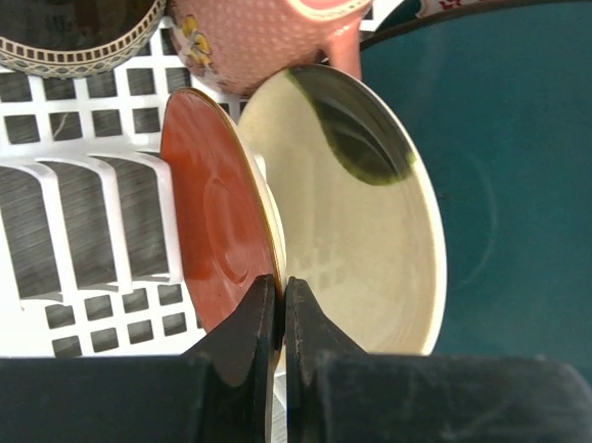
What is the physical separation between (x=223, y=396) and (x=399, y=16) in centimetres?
20.3

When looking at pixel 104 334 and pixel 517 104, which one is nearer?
pixel 517 104

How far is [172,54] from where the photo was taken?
0.236 metres

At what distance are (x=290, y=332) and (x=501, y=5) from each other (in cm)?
13.5

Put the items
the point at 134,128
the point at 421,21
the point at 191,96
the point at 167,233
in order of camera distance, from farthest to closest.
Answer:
the point at 134,128, the point at 167,233, the point at 421,21, the point at 191,96

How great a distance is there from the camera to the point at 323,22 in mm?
158

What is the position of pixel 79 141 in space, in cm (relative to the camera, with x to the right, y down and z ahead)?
(-11.3, -4.2, 22.6)

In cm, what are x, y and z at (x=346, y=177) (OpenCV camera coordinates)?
(2.0, -1.8, 17.8)

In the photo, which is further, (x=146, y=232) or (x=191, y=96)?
(x=146, y=232)

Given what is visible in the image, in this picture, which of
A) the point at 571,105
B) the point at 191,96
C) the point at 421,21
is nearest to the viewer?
the point at 571,105

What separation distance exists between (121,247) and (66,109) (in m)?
0.080

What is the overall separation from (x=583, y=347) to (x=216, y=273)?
0.453ft

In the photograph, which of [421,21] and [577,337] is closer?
[577,337]

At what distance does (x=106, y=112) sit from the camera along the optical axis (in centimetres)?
22.9

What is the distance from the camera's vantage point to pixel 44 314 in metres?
0.233

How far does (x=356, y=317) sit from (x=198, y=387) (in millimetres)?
157

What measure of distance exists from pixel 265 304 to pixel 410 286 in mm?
65

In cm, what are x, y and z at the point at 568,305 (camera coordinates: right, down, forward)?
(9.3, 2.9, 15.1)

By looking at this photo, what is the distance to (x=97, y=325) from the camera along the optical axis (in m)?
0.246

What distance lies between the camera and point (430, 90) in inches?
7.30

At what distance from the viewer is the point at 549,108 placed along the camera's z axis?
0.477 feet

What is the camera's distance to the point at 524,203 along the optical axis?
0.160 m

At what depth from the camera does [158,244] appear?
25.1 cm
